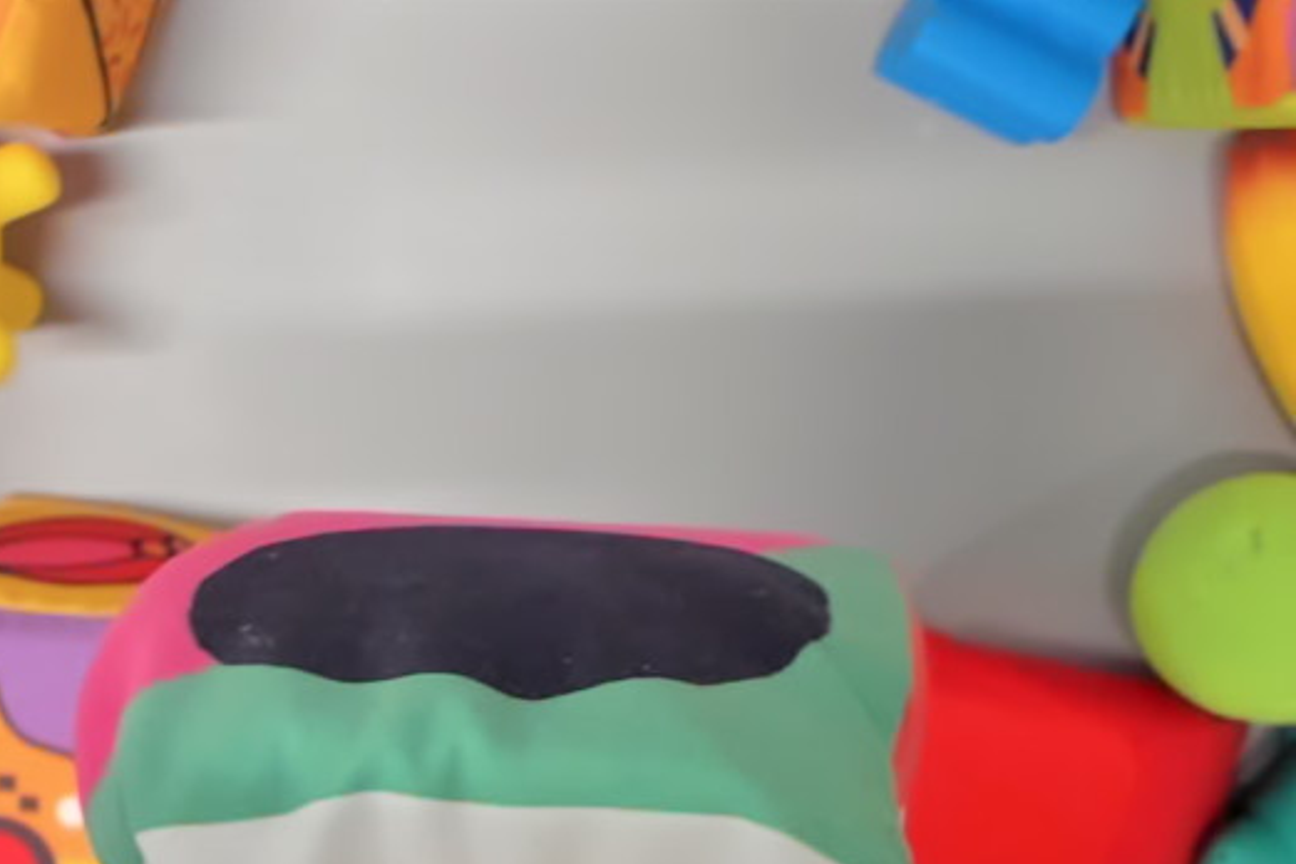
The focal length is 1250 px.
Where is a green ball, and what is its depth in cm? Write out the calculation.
Location: (1215, 574)
Opposite edges: (1214, 487), (1214, 711)
Size in the image = 711 - 487 = 224 px
True size: about 5.4 cm
Depth = focal length * true size / size in the image = 1250 * 5.4 / 224 = 30.1 cm
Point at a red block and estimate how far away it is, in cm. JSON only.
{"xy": [1066, 793], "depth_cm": 30.8}
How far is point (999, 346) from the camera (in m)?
0.320
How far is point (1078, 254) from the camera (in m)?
0.313
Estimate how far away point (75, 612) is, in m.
0.266
